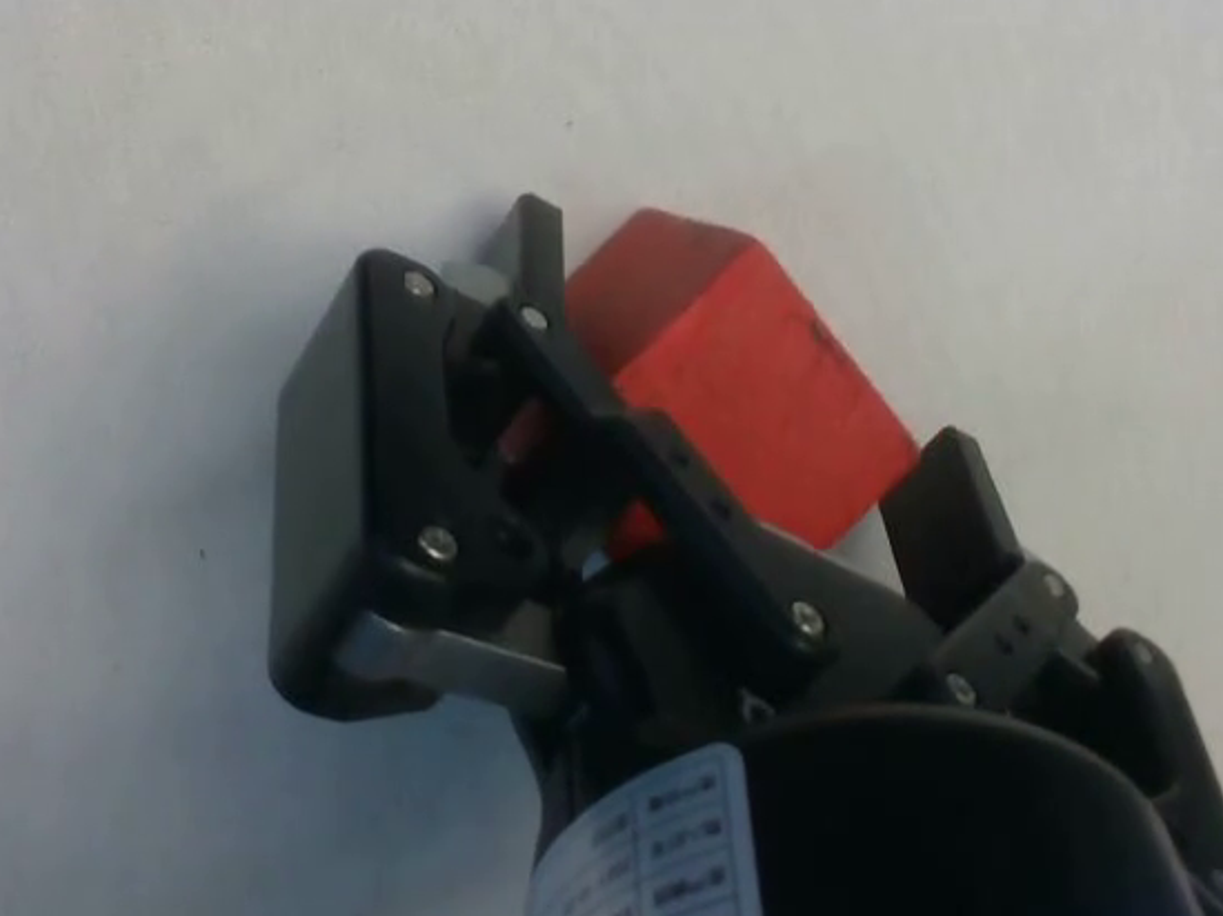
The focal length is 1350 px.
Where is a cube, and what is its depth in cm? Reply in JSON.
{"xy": [743, 370], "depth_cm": 20.5}
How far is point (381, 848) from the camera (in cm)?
26.5
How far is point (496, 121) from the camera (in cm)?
22.8
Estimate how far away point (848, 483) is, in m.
0.221
